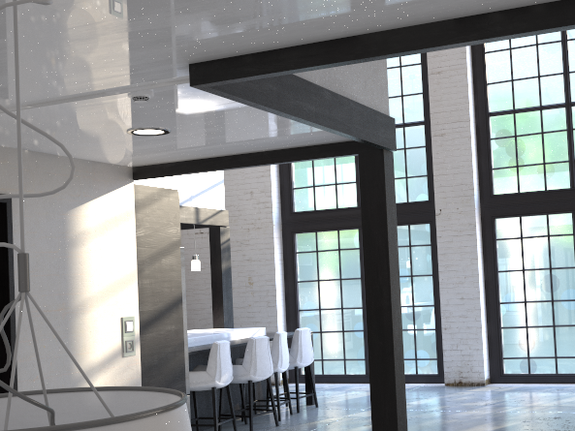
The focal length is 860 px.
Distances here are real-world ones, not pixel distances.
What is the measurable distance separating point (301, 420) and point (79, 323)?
4.32 m

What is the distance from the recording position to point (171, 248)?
6.29m

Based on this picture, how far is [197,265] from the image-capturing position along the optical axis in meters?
10.1

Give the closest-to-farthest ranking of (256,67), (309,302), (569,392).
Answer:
(256,67)
(569,392)
(309,302)

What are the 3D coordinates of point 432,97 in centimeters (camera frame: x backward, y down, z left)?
(-1152, -159, -196)

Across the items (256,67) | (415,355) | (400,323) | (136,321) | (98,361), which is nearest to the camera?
(256,67)

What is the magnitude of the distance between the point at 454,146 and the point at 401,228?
1.40 m

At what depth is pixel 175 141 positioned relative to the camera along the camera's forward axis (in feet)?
16.1

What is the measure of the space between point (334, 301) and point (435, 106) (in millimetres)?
3163

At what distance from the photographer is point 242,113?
13.8 feet

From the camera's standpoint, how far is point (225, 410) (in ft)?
30.3

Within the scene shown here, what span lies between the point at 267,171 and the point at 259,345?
176 inches

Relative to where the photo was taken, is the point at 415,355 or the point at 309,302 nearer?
the point at 415,355

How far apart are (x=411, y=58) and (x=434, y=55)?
0.56 m

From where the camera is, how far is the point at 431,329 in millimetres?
11681

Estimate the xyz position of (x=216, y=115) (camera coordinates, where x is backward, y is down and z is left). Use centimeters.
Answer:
(-422, -48, 34)

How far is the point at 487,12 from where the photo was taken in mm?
2710

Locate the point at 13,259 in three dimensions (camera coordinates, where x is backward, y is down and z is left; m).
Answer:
(-4.83, 0.24, 1.49)

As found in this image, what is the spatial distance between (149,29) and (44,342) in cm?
273

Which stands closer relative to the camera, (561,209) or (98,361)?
(98,361)

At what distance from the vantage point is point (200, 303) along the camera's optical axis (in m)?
13.1

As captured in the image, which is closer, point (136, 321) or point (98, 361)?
point (98, 361)

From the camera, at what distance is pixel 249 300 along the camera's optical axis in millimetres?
12692
